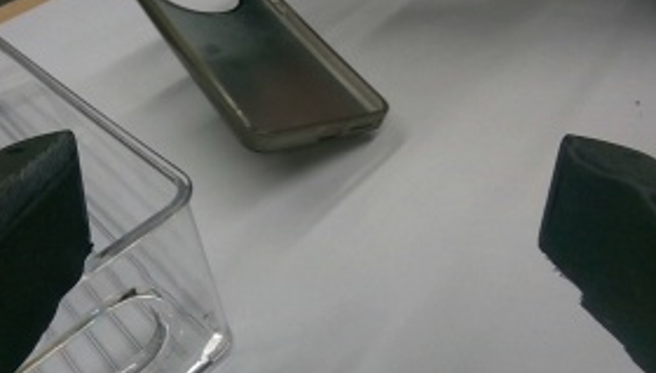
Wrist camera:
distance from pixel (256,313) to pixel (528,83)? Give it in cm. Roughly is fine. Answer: 19 centimetres
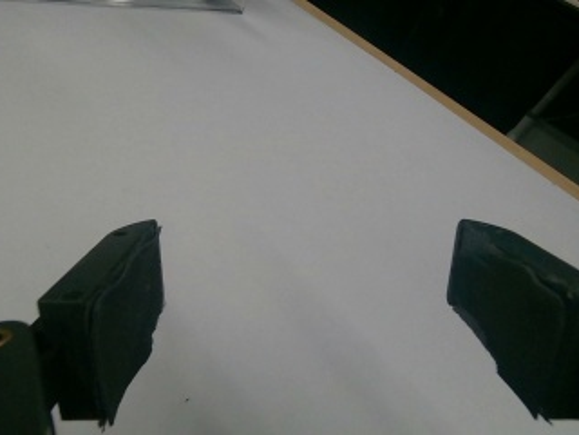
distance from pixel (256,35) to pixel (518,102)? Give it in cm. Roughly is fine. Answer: 154 centimetres
